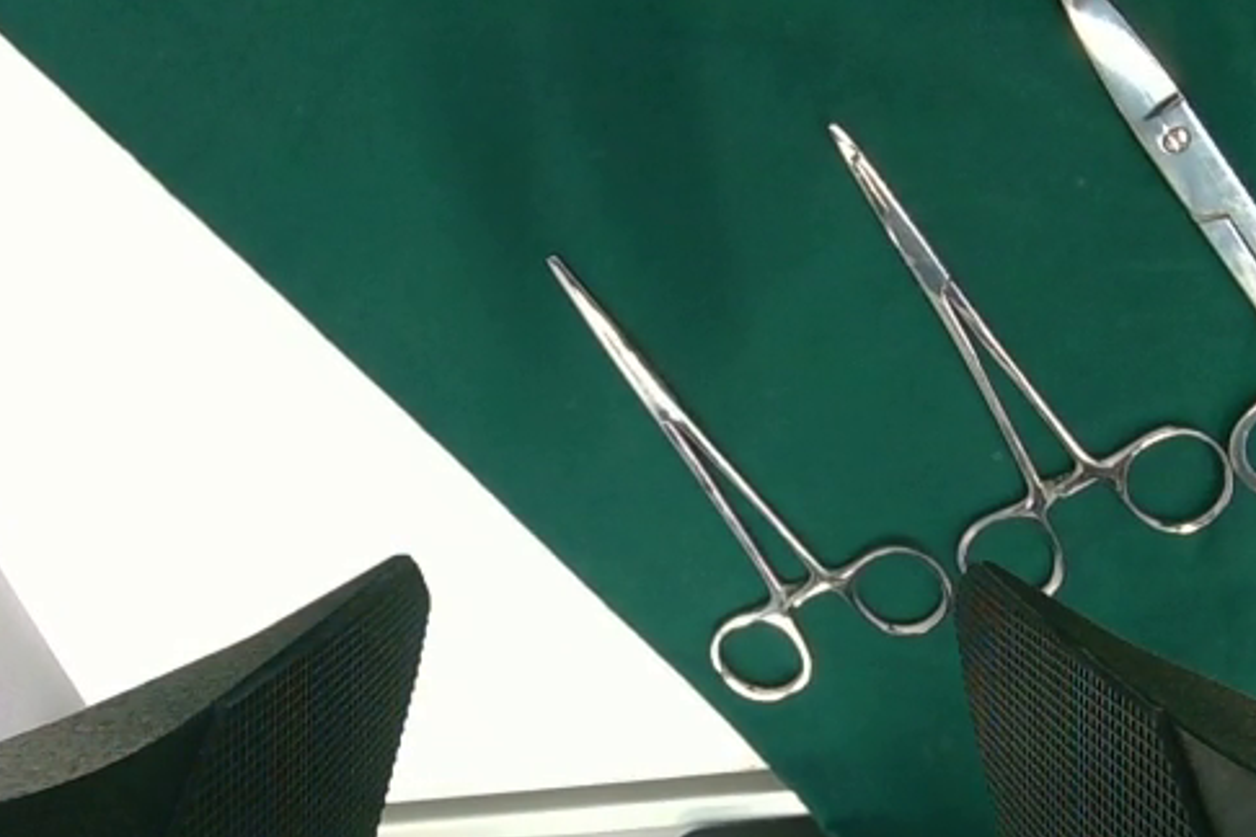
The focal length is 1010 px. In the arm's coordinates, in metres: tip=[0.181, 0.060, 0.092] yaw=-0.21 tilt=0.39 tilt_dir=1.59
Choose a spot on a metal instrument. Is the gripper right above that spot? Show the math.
Metal instrument: at (693, 445)
Going straight down, the gripper lands at: (727, 359)
Offset right in the picture ≈ -0.008 m
Offset up in the picture ≈ -0.021 m
Picture right, in the arm's axes = (cos(yaw), sin(yaw)) = (cos(-0.21), sin(-0.21)) = (0.978, -0.208)
Picture up, in the arm's axes = (-sin(yaw), cos(yaw)) = (0.208, 0.978)
Move = offset right · picture right + offset up · picture up = -0.008 · (0.978, -0.208) + (-0.021) · (0.208, 0.978) = (-0.012, -0.019) m
New position = tip + move = (0.181, 0.060) + (-0.012, -0.019) = (0.169, 0.041) m
Length of the move = √((-0.012)² + (-0.019)²) = 0.022 m
Lined up (within 0.02 m)? 0.022 ≥ 0.02, so no
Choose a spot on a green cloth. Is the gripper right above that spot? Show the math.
Green cloth: at (430, 50)
Going straight down, the gripper lands at: (727, 359)
Offset right in the picture ≈ -0.060 m
Offset up in the picture ≈ 0.064 m
Picture right, in the arm's axes = (cos(yaw), sin(yaw)) = (cos(-0.21), sin(-0.21)) = (0.978, -0.208)
Picture up, in the arm's axes = (-sin(yaw), cos(yaw)) = (0.208, 0.978)
Move = offset right · picture right + offset up · picture up = -0.060 · (0.978, -0.208) + 0.064 · (0.208, 0.978) = (-0.045, 0.075) m
New position = tip + move = (0.181, 0.060) + (-0.045, 0.075) = (0.136, 0.135) m
Length of the move = √((-0.045)² + 0.075²) = 0.087 m
Lined up (within 0.02 m)? 0.087 ≥ 0.02, so no
